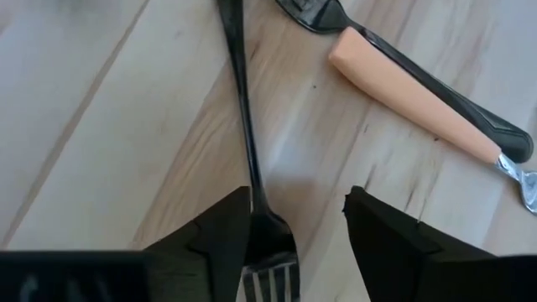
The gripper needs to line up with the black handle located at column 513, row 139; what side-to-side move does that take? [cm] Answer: 13.1 centimetres to the right
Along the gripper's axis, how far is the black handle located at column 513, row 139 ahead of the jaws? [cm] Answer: 5.5 centimetres
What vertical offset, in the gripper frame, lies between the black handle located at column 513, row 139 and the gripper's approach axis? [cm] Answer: 0.7 centimetres up
